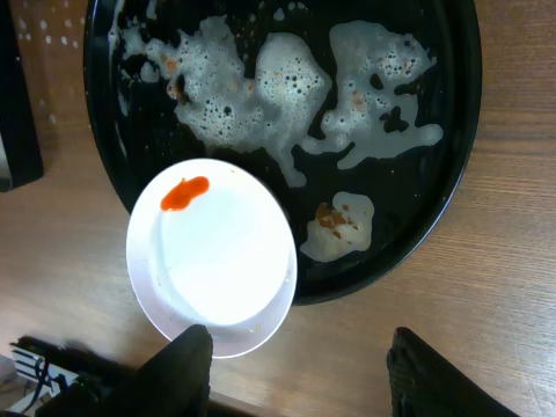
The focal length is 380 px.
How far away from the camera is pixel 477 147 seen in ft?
0.839

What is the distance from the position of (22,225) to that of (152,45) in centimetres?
36.0

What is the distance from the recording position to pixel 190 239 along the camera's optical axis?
1.250 ft

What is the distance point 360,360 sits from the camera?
13.71 inches

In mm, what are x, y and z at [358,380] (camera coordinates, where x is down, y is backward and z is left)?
(165, -356, -78)

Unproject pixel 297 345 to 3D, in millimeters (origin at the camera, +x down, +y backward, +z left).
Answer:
(139, -379, -20)

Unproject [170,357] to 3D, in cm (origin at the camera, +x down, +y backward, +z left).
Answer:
(2.9, -7.5, 2.1)

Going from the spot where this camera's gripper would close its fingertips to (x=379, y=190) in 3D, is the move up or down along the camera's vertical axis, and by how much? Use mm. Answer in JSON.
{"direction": "up", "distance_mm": 49}

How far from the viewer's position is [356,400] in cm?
36.3

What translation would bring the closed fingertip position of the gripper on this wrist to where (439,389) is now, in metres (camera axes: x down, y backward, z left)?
(-0.004, 0.033, -0.022)

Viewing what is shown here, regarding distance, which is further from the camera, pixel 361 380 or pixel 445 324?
pixel 361 380

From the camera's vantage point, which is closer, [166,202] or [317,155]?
[317,155]

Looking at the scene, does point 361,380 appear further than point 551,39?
Yes

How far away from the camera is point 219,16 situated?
12.51 inches

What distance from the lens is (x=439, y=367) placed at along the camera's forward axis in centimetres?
6.9

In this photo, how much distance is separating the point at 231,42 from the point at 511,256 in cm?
27.9

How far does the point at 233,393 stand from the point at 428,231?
310mm

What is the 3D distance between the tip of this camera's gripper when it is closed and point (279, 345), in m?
0.313

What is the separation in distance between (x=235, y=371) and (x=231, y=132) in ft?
0.882

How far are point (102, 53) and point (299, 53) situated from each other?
209 millimetres

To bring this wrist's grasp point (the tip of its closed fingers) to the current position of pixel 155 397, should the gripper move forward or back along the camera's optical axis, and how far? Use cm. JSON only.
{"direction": "back", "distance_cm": 3.1}

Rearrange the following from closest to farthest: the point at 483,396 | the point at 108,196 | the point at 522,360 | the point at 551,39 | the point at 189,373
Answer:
the point at 483,396 → the point at 189,373 → the point at 551,39 → the point at 522,360 → the point at 108,196

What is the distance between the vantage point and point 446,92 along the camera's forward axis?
25.1 cm

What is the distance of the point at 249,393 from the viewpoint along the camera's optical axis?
42.9cm

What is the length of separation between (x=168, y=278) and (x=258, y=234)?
0.117m

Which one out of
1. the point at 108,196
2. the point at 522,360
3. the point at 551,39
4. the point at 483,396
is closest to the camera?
the point at 483,396

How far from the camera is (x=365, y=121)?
0.283 m
